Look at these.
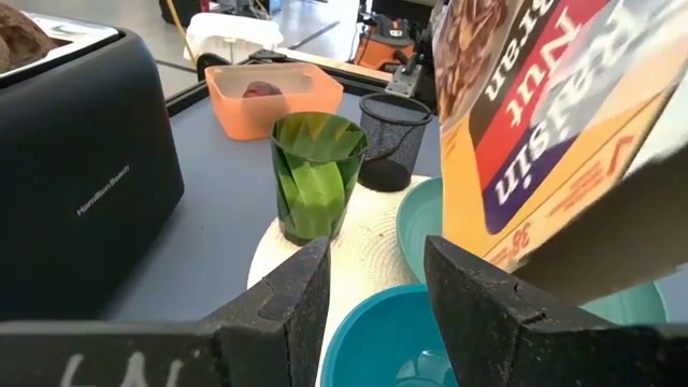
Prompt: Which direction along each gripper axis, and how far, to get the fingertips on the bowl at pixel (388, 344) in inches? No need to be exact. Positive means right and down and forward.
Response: 1, 5, 4

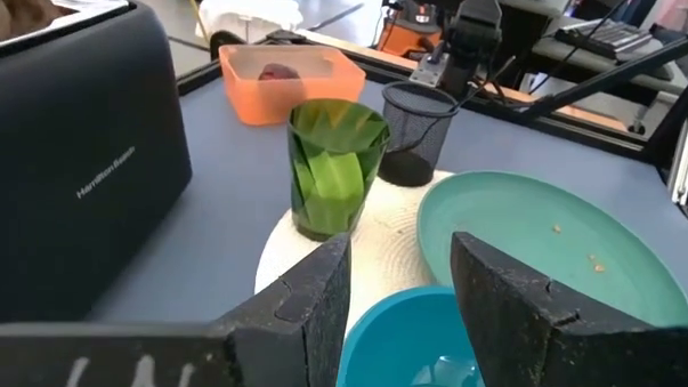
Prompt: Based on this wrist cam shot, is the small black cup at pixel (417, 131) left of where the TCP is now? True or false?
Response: False

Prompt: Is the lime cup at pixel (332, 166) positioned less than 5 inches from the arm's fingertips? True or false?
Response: False

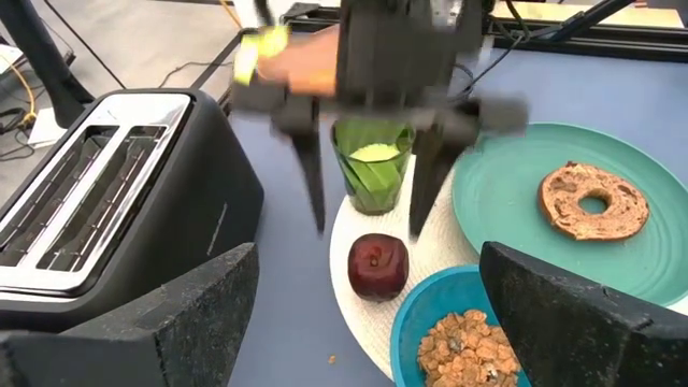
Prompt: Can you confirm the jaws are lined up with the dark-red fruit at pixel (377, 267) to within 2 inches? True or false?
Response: False

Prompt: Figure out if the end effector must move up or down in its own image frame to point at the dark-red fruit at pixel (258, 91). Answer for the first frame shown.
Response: up

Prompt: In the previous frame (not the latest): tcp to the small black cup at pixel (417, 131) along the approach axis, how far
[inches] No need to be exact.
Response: 12

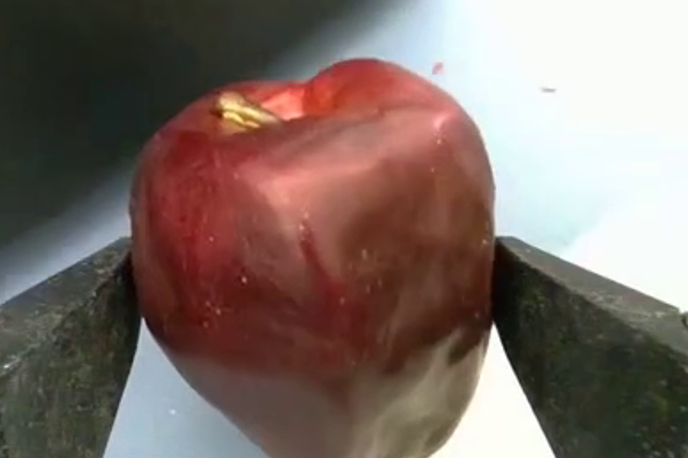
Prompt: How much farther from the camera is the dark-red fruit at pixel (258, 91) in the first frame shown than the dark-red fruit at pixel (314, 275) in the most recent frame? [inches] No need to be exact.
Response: 17

